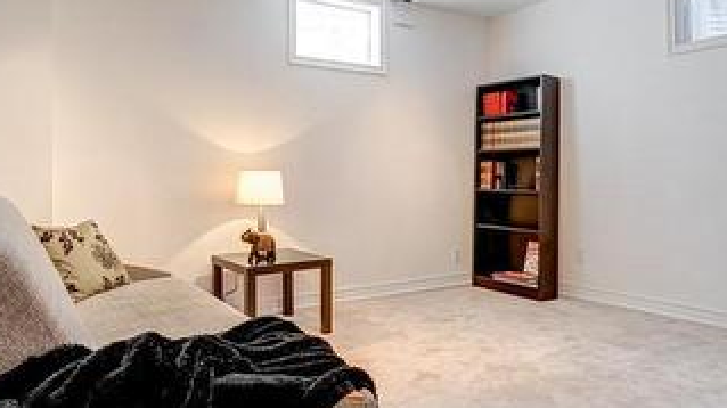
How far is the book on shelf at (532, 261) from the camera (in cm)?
445.9
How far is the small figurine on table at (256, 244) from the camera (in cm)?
329.5
